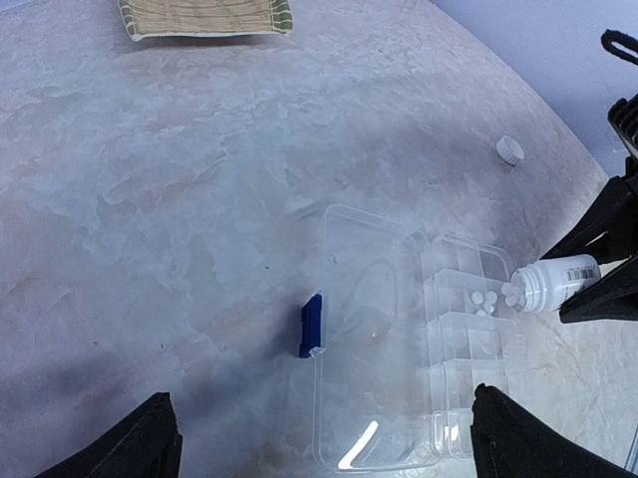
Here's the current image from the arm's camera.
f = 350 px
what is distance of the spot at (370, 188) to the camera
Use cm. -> Maybe 22.5 centimetres.
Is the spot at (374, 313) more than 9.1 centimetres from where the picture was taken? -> yes
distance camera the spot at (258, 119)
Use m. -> The spot at (258, 119) sits about 0.224 metres away.
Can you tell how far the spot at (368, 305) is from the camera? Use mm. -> Looks like 181 millimetres.
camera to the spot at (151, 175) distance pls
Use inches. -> About 7.0 inches.
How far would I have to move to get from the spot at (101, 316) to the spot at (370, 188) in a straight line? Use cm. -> Just about 17.2 centimetres.
